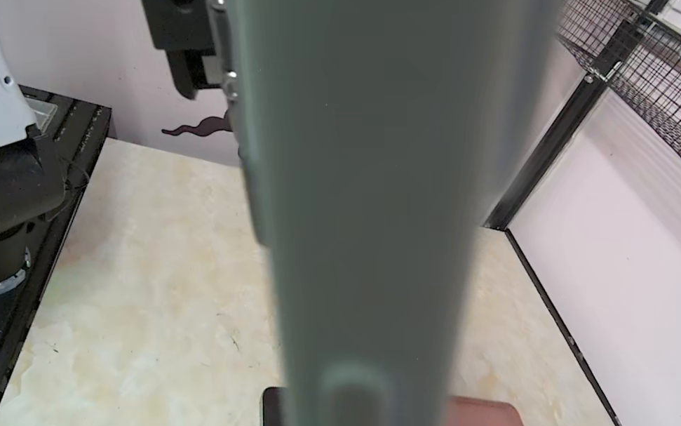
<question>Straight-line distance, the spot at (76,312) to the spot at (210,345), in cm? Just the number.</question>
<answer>12.8</answer>
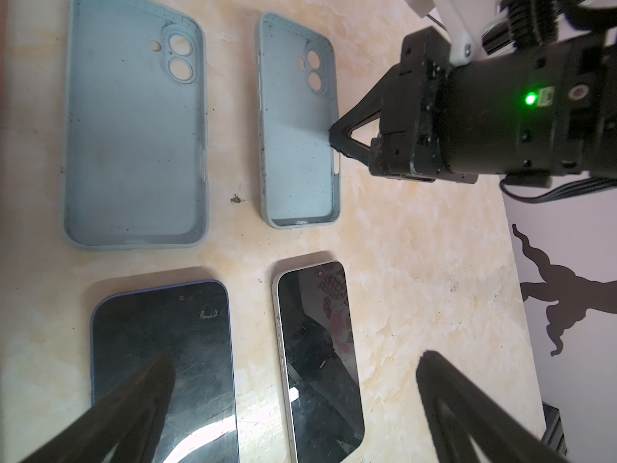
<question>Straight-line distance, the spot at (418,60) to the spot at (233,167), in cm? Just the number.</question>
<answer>13.1</answer>
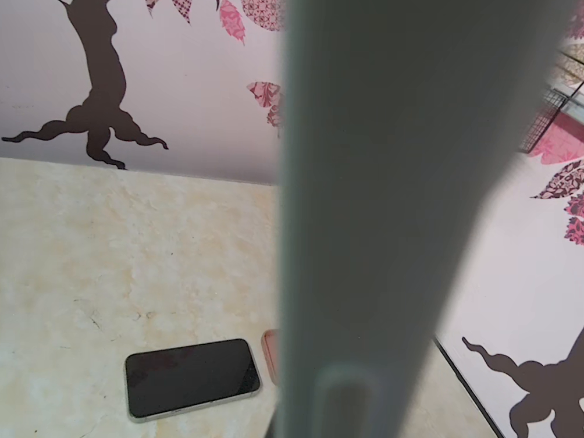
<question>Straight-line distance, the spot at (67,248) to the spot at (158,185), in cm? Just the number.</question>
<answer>20.0</answer>
